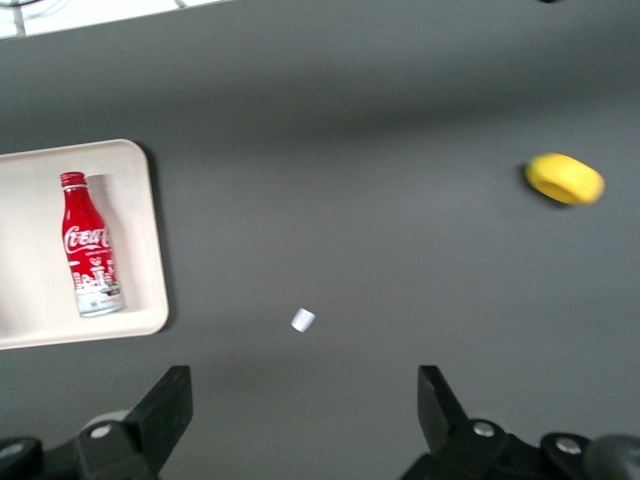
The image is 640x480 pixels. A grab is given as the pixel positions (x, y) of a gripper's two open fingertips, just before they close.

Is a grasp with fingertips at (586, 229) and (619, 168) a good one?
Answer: No

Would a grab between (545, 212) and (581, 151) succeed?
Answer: Yes

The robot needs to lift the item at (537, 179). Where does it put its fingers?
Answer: [[539, 204], [587, 158]]

